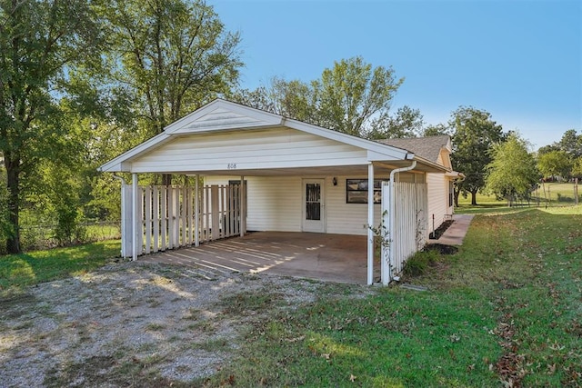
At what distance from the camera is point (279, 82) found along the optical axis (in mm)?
27828

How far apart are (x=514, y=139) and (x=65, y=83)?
2642 cm

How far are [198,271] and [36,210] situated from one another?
7621mm

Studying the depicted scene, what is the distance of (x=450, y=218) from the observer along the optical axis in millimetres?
16828

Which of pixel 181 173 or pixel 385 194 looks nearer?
pixel 385 194

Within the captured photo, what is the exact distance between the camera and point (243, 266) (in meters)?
7.55

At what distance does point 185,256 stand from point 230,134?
346cm

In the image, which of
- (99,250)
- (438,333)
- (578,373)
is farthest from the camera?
(99,250)

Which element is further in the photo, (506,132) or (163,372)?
(506,132)

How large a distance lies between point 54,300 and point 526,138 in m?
29.4

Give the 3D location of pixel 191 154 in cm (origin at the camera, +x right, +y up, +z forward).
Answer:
(-230, 92, 794)

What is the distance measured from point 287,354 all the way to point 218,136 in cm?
527

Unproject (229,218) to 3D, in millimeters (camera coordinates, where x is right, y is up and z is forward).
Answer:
(-2183, -873, 12242)

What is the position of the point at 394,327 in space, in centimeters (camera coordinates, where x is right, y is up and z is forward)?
(119, -155, 398)

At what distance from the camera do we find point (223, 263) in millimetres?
7957

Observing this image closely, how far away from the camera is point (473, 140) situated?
31.3 m

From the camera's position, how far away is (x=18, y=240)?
34.1ft

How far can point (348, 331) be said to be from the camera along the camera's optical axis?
393 centimetres

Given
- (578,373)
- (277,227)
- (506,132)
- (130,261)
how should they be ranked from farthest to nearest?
(506,132), (277,227), (130,261), (578,373)

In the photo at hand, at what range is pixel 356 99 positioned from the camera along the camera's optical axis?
1120 inches

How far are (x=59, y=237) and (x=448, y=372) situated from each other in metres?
12.1

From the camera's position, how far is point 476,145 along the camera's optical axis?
3114cm

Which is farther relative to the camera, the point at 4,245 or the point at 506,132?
the point at 506,132
